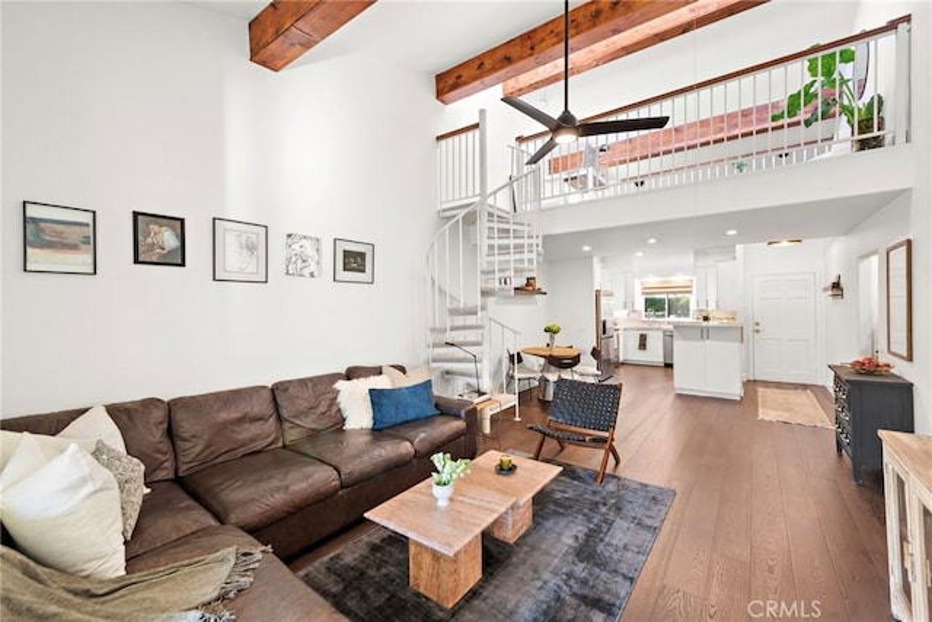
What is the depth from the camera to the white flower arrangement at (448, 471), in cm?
202.7
